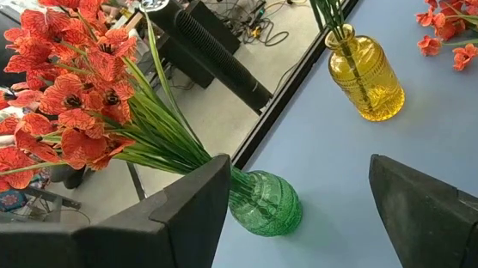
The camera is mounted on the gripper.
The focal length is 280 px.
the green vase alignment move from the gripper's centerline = Left by 2.1 cm, then down by 14.0 cm
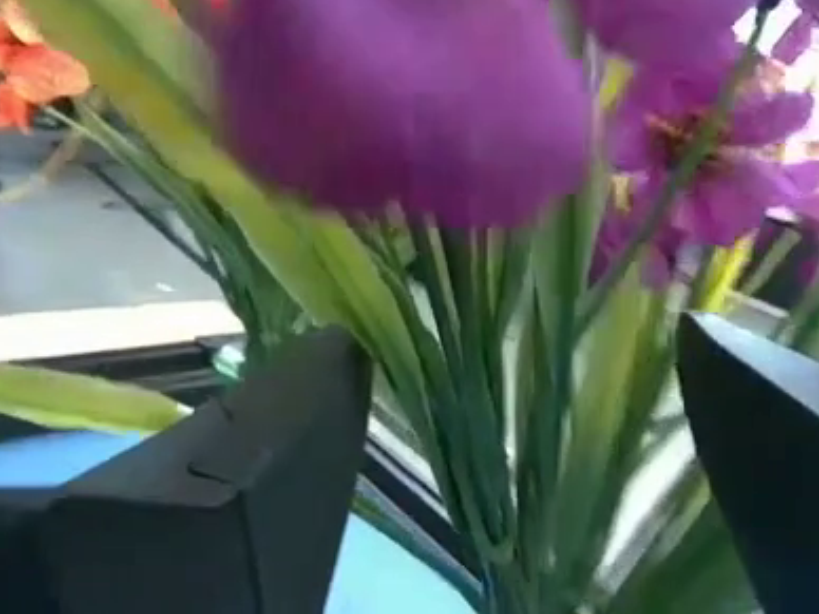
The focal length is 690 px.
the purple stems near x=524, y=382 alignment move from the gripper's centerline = Left by 0.3 cm, then down by 0.4 cm
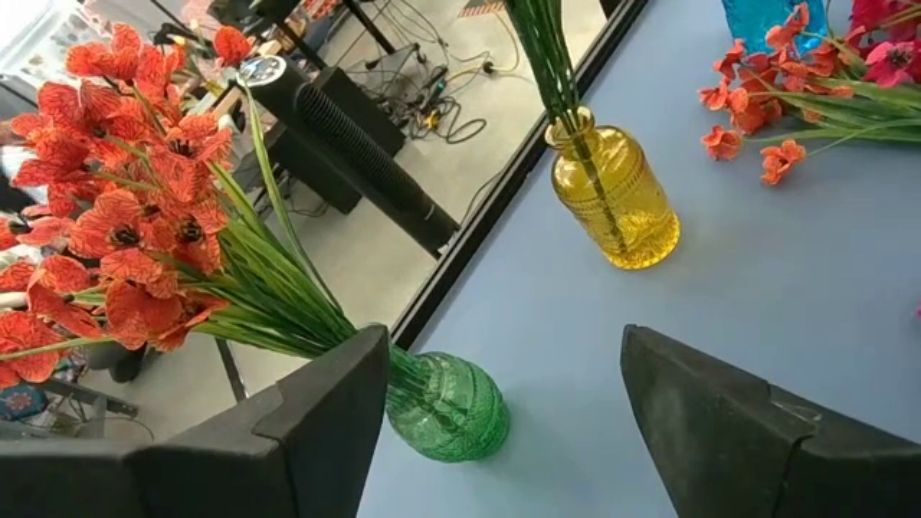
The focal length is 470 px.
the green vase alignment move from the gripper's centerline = Left by 2.1 cm, then down by 14.0 cm
